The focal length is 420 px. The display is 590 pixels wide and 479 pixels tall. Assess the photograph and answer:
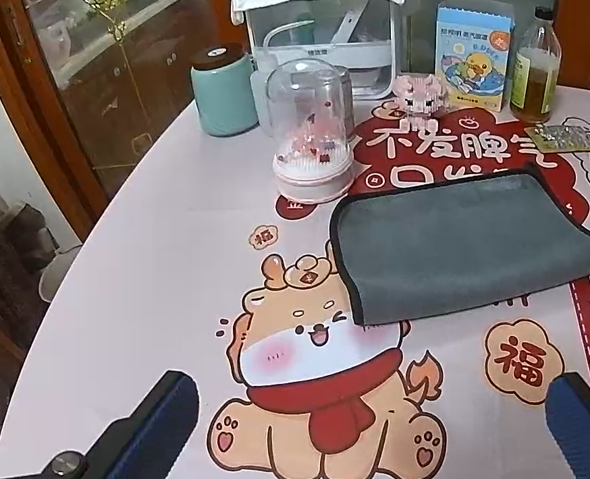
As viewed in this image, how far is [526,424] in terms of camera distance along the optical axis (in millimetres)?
292

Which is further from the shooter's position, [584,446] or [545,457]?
[545,457]

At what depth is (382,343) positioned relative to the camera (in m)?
0.38

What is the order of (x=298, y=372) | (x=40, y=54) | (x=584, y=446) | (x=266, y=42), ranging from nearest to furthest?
1. (x=584, y=446)
2. (x=298, y=372)
3. (x=266, y=42)
4. (x=40, y=54)

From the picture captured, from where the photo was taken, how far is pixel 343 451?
1.033 ft

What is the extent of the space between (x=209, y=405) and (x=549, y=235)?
0.41 metres

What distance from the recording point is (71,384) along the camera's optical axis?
0.41m

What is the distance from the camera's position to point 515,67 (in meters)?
0.57

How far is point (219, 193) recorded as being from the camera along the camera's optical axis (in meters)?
0.58

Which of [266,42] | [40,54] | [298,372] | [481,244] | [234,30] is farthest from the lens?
[40,54]

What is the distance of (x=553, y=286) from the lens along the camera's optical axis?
0.38 metres

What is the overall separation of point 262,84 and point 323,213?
0.765 feet

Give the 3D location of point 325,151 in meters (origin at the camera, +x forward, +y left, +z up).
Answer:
(0.522, -0.036, 0.112)

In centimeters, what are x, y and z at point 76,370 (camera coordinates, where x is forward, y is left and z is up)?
(41.9, 25.9, -14.5)

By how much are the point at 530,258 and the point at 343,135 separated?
280 millimetres

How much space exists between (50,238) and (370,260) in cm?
150.2

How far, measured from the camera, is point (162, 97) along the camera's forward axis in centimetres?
105.8

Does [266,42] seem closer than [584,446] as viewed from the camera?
No

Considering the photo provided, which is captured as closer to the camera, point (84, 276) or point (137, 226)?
point (84, 276)

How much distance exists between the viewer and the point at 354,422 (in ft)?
1.08

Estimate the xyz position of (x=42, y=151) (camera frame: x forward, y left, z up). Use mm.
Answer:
(1146, 830, 285)

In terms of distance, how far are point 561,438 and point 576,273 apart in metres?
0.36

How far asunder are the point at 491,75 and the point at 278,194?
0.40 meters
